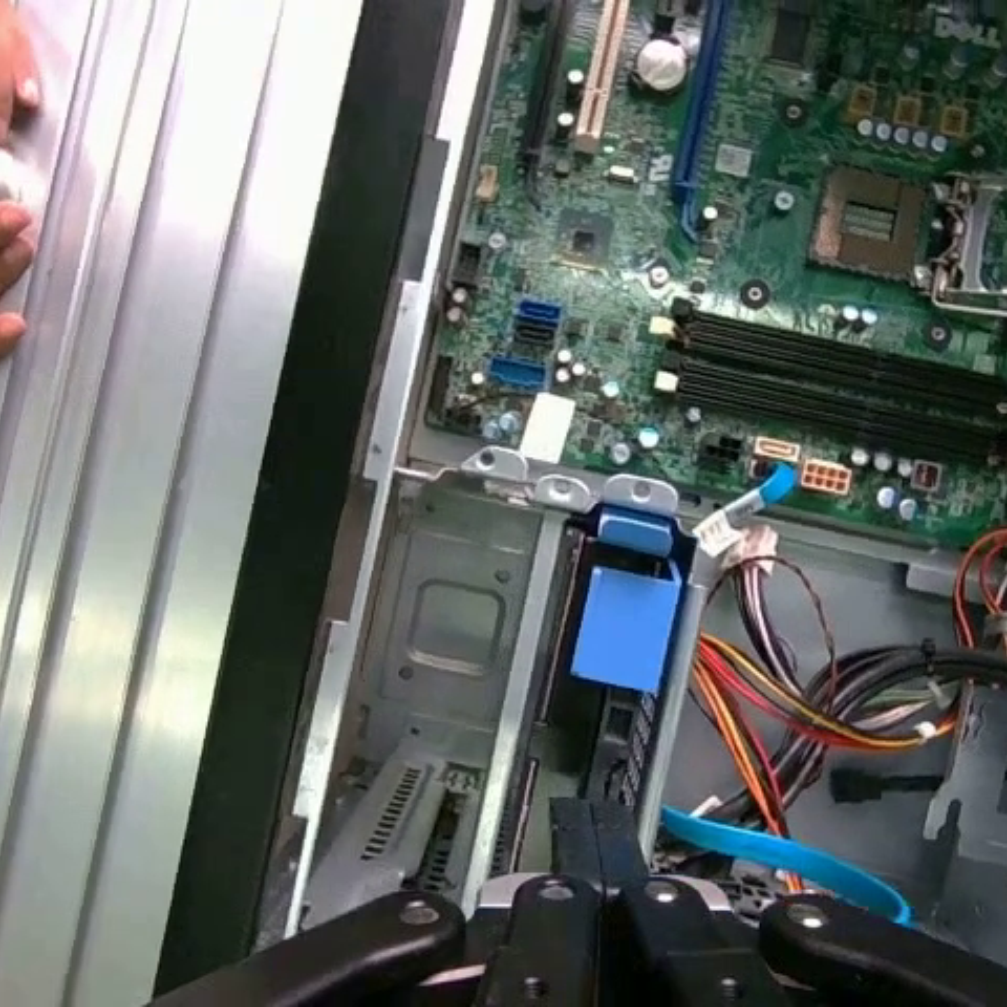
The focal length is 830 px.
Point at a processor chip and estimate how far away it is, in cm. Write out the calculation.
Location: (871, 219)
Edges: (820, 212), (920, 235)
Size in pixels = √((920 - 820)² + (235 - 212)²) = 103 px
True size ≈ 4.0 cm
Distance = focal length · true size / size in pixels = 830 · 4.0 / 103 = 32.2 cm
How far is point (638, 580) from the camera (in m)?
0.19
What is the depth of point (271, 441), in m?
0.17
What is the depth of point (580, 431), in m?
0.33
